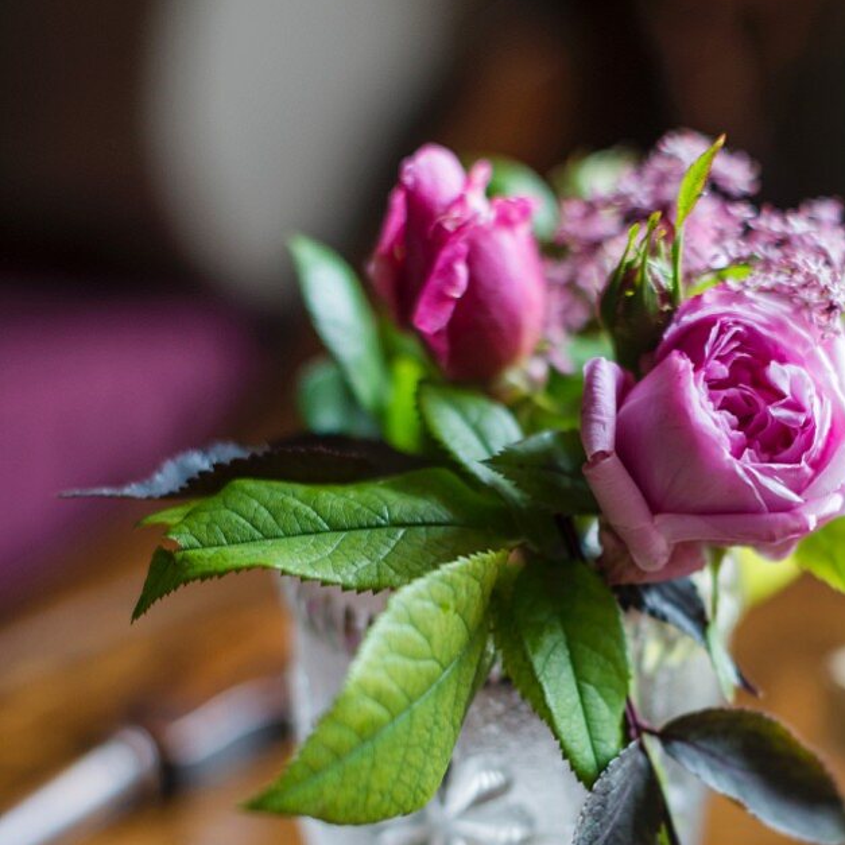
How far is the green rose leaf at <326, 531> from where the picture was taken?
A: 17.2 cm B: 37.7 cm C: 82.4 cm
B
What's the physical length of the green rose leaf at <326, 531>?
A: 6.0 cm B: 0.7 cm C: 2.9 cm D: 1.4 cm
A
